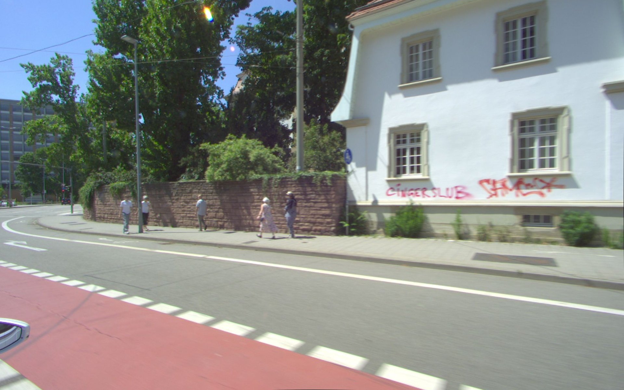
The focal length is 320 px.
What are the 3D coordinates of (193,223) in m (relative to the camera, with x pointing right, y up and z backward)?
(-6.14, -1.10, -16.45)

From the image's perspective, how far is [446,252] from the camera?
873 cm

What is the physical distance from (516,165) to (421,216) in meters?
3.23

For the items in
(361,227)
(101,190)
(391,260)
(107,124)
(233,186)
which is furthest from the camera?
(107,124)

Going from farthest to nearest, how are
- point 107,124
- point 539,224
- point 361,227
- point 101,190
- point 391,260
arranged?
point 107,124 → point 101,190 → point 361,227 → point 539,224 → point 391,260

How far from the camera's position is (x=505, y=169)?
998cm

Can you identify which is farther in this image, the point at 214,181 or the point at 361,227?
the point at 214,181

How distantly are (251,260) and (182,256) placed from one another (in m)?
2.15

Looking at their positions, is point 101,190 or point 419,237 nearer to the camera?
point 419,237

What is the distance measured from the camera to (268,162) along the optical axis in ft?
50.3

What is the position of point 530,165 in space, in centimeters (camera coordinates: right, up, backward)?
(687, 106, -1005)

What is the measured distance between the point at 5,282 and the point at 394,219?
10.3 metres

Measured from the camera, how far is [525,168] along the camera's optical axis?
10.0m

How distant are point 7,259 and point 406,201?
12114 millimetres

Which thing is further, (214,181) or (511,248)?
(214,181)

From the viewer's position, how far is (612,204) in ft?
28.3

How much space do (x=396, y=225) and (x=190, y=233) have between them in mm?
8876

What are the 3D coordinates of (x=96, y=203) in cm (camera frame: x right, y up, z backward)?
(-1530, -17, -2257)

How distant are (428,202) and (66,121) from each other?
120ft

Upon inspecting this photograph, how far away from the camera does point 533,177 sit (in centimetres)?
956

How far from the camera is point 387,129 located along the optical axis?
11.9 meters

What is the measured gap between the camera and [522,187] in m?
9.77

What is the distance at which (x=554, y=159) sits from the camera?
31.3ft
